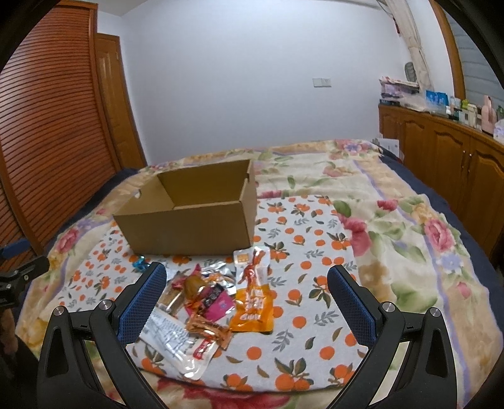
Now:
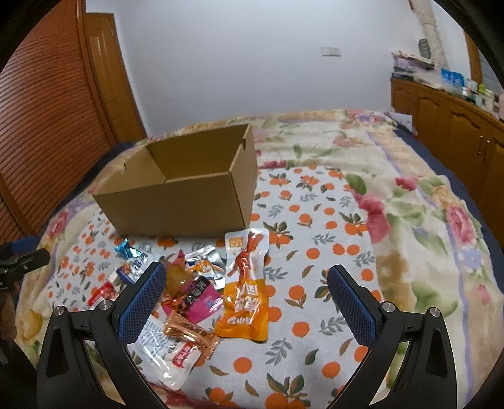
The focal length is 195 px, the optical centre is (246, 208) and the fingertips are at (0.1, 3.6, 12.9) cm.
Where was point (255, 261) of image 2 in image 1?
[260, 271]
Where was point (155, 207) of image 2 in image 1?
[174, 228]
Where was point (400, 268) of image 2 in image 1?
[380, 273]
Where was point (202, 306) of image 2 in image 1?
[218, 308]
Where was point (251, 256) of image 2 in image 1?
[256, 268]
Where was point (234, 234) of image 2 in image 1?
[241, 252]
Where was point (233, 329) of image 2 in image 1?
[244, 324]
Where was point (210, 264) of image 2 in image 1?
[222, 275]
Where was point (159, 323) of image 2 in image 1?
[180, 323]
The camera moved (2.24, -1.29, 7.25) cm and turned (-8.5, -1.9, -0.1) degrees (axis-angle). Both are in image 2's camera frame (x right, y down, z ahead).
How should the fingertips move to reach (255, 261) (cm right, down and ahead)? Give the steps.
In image 1: (260, 271)
Lens distortion: too large to triangulate
Depth ≈ 26.0 cm
Right of the camera ≈ 1.3 cm
Down from the camera ≈ 7.2 cm
Offset = (right, down, depth) - fingertips = (1.3, 7.2, 26.0) - (0.1, 3.6, 12.9) = (1.2, 3.6, 13.1) cm
Between the fingers? no
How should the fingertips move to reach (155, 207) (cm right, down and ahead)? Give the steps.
In image 1: (174, 228)
Lens distortion: too large to triangulate
Depth ≈ 29.8 cm
Right of the camera ≈ -15.2 cm
Down from the camera ≈ -0.2 cm
Offset = (right, down, depth) - fingertips = (-15.2, -0.2, 29.8) - (0.1, 3.6, 12.9) = (-15.3, -3.8, 16.9) cm
Between the fingers? no
